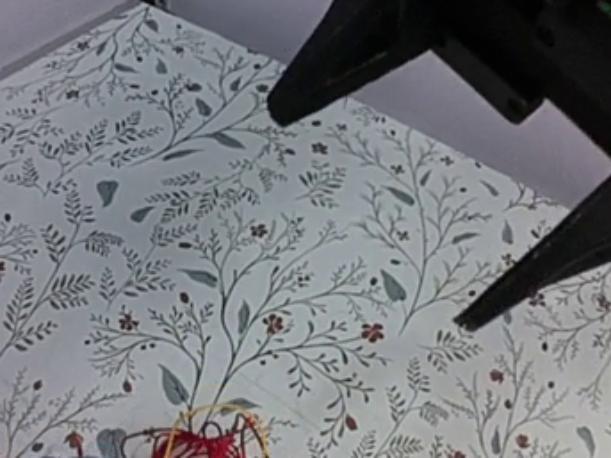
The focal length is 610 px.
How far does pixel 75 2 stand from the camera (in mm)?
654

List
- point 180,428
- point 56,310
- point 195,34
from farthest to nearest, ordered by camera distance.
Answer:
point 195,34 → point 56,310 → point 180,428

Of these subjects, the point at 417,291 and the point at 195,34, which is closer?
the point at 417,291

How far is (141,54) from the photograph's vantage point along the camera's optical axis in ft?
2.089

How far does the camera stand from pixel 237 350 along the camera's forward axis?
42.4cm

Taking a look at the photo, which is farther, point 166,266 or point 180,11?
point 180,11

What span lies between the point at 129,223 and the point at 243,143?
14.7 cm

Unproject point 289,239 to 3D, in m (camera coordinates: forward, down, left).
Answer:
(0.502, 0.009, 0.013)

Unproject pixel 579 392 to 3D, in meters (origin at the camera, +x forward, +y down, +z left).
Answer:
(0.448, 0.136, -0.221)

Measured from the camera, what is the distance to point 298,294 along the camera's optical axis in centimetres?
46.6

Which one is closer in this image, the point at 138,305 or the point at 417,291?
the point at 138,305

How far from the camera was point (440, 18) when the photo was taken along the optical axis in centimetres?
21.2

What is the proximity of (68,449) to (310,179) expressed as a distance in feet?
1.049

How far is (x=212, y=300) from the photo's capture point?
448 millimetres

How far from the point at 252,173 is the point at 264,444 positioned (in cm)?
25.4

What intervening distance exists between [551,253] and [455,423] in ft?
0.967

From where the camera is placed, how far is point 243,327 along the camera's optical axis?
0.437m

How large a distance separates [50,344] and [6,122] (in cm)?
24.9

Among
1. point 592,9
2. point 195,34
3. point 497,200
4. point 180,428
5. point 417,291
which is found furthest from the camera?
point 195,34

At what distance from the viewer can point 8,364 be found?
37.5 cm

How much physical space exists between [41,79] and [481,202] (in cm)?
46.7

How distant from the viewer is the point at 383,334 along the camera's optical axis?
1.499 ft

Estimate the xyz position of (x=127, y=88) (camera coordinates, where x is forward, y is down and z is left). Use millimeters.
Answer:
(592, -142, 183)
